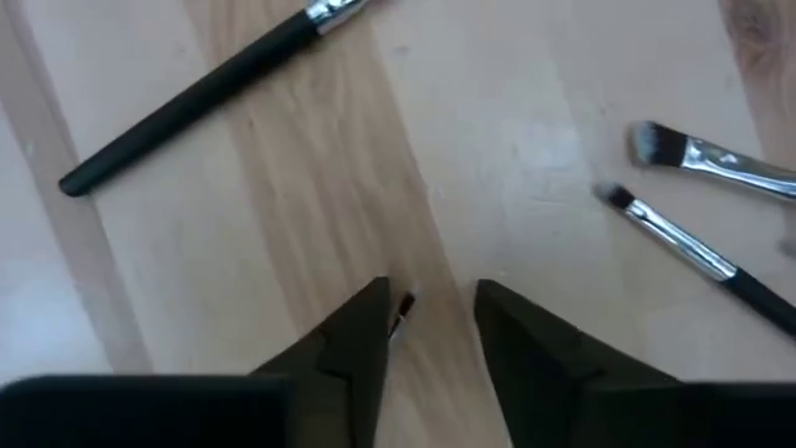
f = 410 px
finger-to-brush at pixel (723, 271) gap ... 69 millimeters
